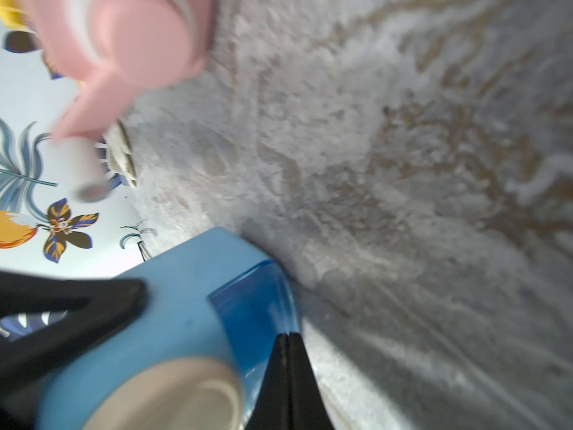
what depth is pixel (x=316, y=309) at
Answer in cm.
9.9
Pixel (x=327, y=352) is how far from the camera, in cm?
10.2
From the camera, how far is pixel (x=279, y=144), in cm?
8.5
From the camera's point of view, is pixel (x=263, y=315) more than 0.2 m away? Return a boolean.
False
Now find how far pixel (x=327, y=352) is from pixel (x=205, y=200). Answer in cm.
11.1
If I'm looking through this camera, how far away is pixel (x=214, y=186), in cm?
14.1
